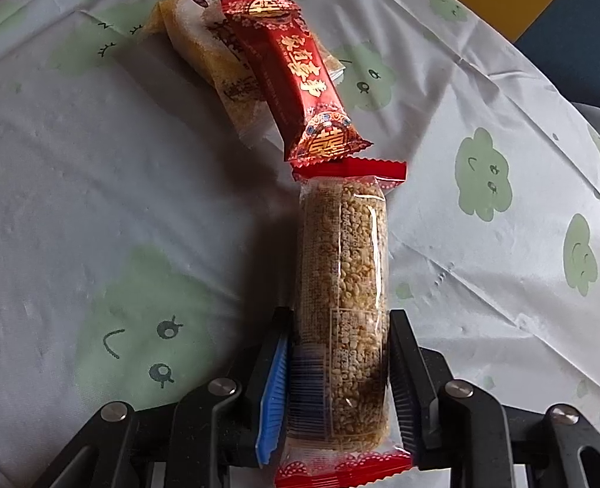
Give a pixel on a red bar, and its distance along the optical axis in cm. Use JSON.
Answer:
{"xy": [288, 71], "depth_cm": 12.5}

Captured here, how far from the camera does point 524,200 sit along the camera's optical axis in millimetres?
192

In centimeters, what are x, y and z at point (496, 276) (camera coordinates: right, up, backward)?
(9.8, -1.8, -16.3)

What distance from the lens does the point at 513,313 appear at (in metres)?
0.16

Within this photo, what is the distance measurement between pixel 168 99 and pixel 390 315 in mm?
124

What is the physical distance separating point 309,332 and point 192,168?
7.6 cm

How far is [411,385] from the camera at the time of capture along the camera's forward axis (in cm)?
8.1

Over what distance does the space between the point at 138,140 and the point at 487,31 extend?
1.054ft

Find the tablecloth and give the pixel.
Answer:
(23, 195)

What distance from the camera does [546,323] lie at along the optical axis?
16.2 cm

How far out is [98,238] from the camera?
11.3 cm

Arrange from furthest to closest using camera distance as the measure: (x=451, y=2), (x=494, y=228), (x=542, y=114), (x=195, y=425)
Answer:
(x=451, y=2) → (x=542, y=114) → (x=494, y=228) → (x=195, y=425)

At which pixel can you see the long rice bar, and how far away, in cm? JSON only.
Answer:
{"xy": [344, 283], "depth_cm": 10.7}

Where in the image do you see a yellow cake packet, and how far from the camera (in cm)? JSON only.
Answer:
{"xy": [206, 46], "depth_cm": 12.8}

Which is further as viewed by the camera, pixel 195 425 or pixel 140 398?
pixel 140 398

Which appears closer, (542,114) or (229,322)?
(229,322)

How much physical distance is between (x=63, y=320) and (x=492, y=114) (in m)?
0.27

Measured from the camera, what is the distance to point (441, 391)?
0.08 metres

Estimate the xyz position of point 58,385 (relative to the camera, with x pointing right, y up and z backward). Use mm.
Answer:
(-79, -46, -92)

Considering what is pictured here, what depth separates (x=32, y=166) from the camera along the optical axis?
111 millimetres

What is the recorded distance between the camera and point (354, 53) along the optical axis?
0.19m
